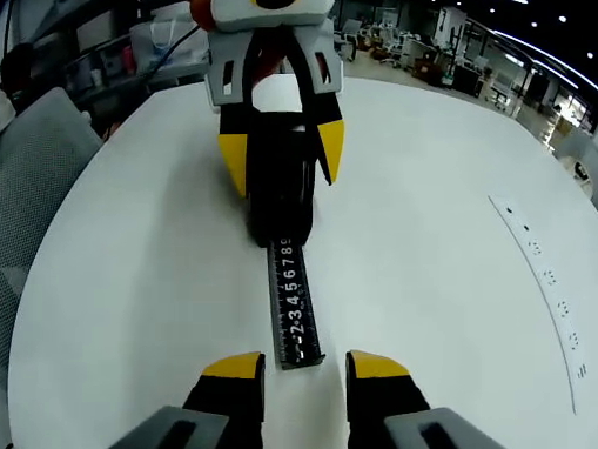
How much distance separates the camera from the point at (373,60)? I need it in millimeters.
Approximately 4063 mm.

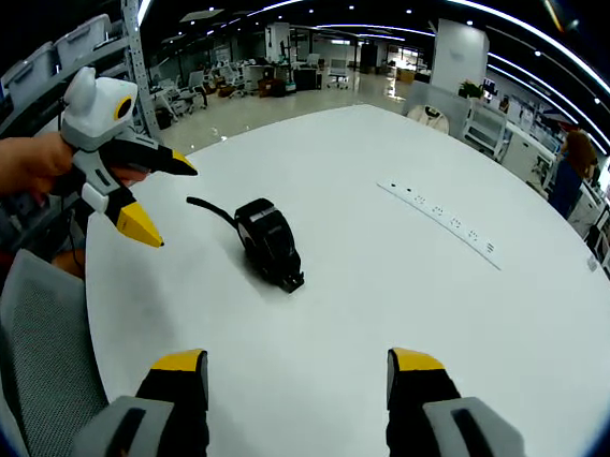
How much distance separates the camera from the point at (194,372)? I need it in millimeters.
Approximately 69 mm.

